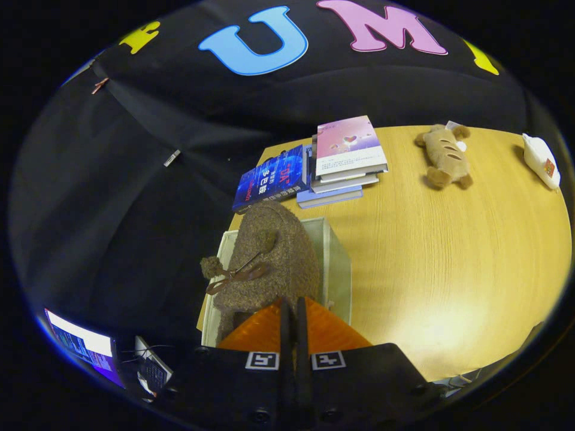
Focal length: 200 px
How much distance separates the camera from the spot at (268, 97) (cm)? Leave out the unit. 60.1
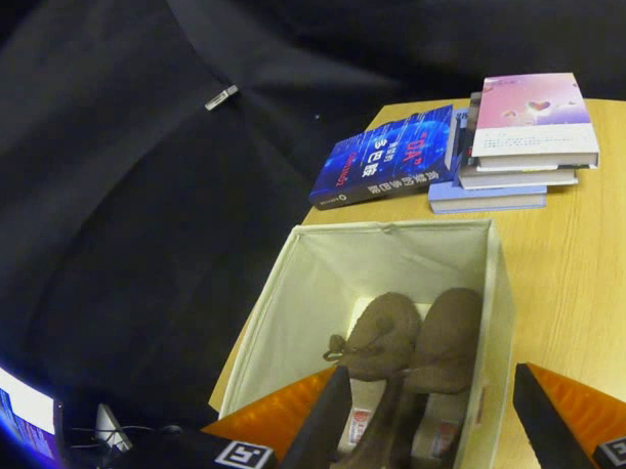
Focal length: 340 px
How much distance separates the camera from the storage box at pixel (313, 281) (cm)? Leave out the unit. 34.9
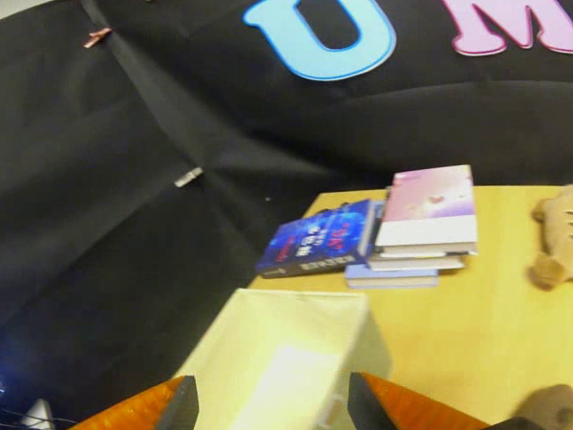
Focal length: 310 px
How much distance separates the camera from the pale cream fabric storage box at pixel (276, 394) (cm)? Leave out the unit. 40.3
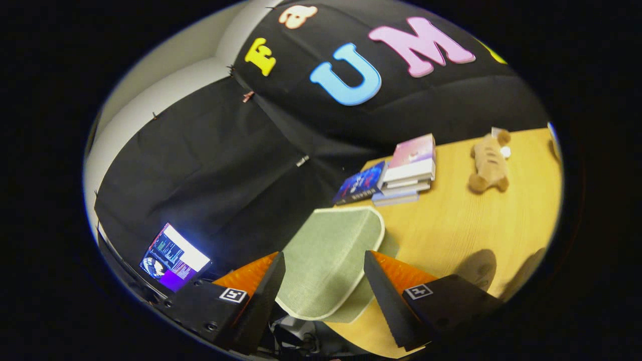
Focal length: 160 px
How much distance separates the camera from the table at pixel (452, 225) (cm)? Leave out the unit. 28.9
